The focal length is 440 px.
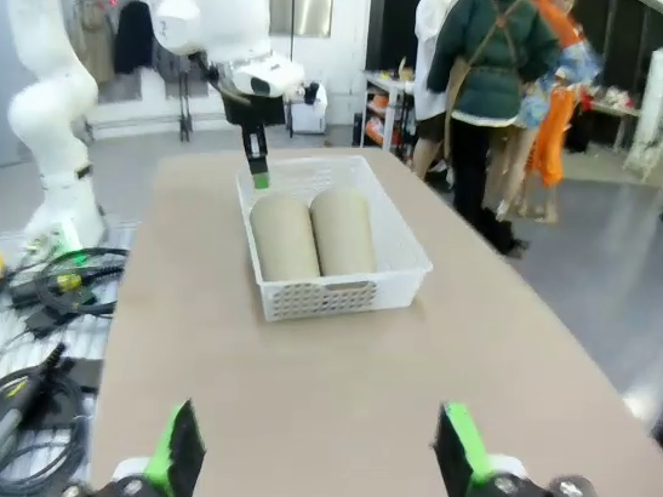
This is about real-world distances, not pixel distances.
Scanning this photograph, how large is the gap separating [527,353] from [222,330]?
1.247 ft

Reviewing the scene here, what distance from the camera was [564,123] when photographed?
2.448 meters

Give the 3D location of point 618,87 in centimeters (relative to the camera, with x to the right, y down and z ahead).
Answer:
(359.5, -206.6, 444.4)

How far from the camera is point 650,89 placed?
4014 millimetres

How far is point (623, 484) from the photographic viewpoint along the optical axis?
13.17 inches

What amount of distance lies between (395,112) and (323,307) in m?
2.697

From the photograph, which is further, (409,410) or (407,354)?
(407,354)

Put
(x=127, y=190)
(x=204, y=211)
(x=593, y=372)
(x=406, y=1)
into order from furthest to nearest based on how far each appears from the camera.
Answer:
1. (x=406, y=1)
2. (x=127, y=190)
3. (x=204, y=211)
4. (x=593, y=372)

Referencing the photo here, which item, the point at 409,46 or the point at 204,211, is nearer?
the point at 204,211

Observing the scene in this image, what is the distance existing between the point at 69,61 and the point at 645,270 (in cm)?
317.5

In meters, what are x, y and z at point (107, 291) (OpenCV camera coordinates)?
(-0.424, 0.077, 0.758)

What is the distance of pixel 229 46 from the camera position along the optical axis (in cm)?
51.9

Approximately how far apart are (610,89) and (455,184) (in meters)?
3.921

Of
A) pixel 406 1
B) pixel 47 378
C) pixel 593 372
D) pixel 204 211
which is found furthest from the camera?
pixel 406 1

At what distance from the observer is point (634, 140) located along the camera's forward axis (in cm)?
470.4

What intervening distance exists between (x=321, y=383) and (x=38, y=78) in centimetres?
78.4

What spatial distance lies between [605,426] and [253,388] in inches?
15.71

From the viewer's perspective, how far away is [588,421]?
41.2 centimetres

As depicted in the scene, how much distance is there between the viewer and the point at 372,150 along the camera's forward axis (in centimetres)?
112.1

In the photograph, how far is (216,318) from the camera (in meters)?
0.527

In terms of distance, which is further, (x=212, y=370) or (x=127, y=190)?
(x=127, y=190)

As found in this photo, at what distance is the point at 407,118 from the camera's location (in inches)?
117.69

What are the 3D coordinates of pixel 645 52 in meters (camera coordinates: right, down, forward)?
(4.037, -2.587, 4.234)
